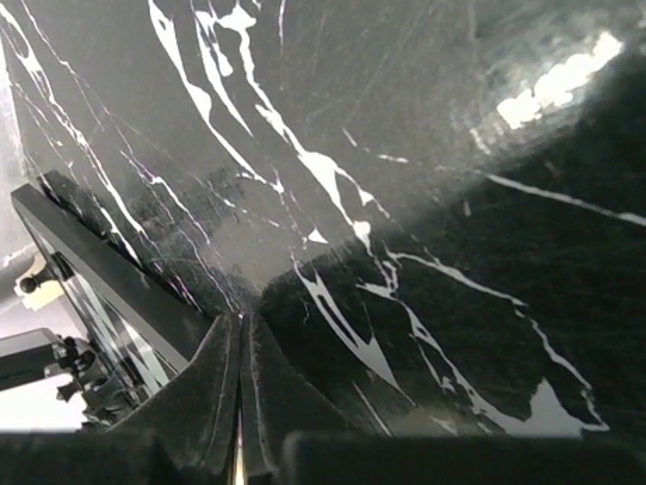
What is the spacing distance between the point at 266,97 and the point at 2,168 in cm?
29.8

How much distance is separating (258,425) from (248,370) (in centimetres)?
2.5

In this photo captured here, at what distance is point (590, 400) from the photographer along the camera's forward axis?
70 mm

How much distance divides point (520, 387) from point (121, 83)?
0.346 ft

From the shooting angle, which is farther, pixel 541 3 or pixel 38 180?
pixel 38 180

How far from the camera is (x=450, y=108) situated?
0.062 metres

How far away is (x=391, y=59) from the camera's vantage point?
65 millimetres

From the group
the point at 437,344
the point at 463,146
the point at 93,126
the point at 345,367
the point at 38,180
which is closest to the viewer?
the point at 463,146

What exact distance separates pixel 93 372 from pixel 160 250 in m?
0.436

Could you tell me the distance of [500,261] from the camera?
6.9 centimetres

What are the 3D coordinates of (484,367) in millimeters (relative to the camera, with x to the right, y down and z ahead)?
(21, 17, 83)

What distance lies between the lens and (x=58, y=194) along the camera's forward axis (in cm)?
30.1

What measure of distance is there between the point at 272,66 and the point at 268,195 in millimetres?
28

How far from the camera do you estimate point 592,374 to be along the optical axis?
0.224ft

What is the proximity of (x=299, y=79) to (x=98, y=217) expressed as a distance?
0.188 metres

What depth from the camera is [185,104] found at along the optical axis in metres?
0.113

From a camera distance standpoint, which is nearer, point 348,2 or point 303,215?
point 348,2

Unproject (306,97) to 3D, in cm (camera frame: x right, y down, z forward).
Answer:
(-0.2, -1.9, 8.1)

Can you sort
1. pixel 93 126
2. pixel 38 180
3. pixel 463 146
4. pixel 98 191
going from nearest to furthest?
1. pixel 463 146
2. pixel 93 126
3. pixel 98 191
4. pixel 38 180

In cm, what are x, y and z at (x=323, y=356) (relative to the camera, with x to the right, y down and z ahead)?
(0.0, 2.4, 12.9)

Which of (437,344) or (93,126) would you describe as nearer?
(437,344)

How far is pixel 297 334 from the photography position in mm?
133

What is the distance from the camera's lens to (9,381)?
529mm
